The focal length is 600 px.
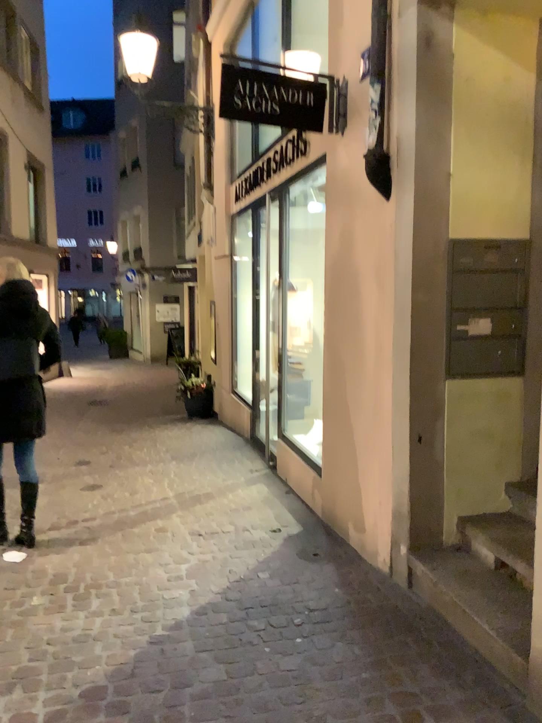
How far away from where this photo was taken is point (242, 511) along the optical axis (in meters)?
4.25

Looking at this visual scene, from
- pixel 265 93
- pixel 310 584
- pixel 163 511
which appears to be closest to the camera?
pixel 310 584

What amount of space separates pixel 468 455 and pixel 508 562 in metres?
0.56

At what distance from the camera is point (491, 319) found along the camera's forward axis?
2891mm

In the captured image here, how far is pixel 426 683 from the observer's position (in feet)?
7.21

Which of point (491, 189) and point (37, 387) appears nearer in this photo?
point (491, 189)

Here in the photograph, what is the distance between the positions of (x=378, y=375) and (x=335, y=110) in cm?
158

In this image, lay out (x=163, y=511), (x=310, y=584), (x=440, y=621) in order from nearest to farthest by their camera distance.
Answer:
(x=440, y=621), (x=310, y=584), (x=163, y=511)

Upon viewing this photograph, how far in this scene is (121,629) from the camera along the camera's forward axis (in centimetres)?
265

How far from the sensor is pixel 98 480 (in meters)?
4.95

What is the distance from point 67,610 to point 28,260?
2.09m

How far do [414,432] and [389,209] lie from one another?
1092mm

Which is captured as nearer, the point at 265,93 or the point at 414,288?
the point at 414,288

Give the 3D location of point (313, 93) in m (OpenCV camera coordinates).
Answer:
(0.25, -1.50, 3.45)

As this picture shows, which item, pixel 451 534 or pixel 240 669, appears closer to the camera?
pixel 240 669

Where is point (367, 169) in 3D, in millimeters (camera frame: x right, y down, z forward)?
(478, -905, 2945)

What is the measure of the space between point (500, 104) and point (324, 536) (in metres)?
2.58

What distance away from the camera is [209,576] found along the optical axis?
3182 mm

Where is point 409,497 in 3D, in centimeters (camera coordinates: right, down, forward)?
(68, 70, 293)

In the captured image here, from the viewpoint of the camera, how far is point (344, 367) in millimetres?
3494

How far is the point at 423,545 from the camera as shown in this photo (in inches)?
117

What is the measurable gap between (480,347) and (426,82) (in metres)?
1.25

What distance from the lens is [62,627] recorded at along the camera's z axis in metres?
2.69
